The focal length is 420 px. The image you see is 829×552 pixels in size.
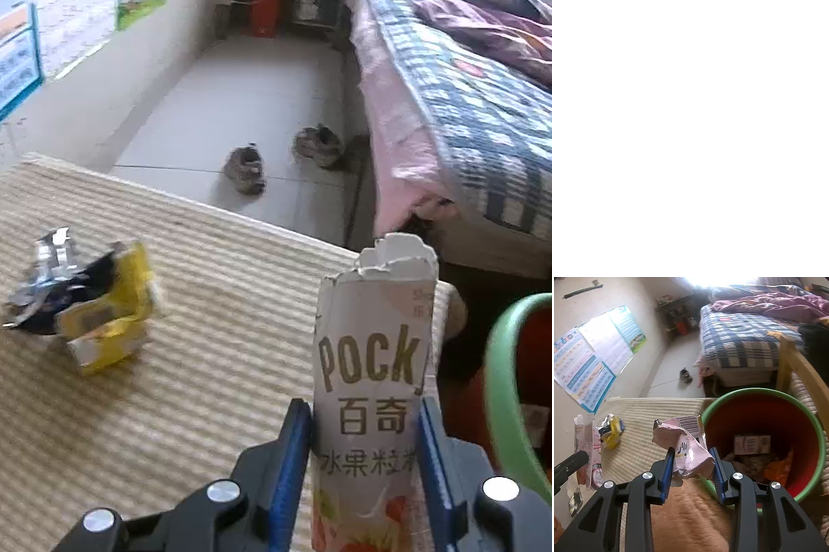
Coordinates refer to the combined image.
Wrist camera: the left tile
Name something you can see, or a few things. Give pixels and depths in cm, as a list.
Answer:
- upright torn Pocky box [371,382]: 10.4 cm
- checked table [23,458]: 24.3 cm
- bed [505,108]: 58.6 cm
- bin [505,395]: 24.7 cm

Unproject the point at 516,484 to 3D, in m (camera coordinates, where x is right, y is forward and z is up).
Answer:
(0.046, 0.067, -0.042)

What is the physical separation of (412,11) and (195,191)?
0.816m

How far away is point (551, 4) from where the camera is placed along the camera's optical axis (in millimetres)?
1139

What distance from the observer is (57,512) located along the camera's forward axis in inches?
8.75

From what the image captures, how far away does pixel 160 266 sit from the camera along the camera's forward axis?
367mm

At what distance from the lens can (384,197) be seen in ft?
1.788

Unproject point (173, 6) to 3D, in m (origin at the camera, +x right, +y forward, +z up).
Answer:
(-0.454, 1.372, 1.034)

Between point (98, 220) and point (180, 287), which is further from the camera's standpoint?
point (98, 220)

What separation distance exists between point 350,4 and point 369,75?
42.62 inches

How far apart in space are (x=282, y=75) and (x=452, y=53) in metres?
1.115

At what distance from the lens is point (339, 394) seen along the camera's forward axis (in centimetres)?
10.6

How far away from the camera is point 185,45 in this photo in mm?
1649

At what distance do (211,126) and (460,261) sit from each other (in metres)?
1.098

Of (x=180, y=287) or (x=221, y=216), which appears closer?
(x=180, y=287)

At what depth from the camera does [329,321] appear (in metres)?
0.111

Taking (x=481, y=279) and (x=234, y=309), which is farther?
(x=481, y=279)

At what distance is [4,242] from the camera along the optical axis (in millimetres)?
377
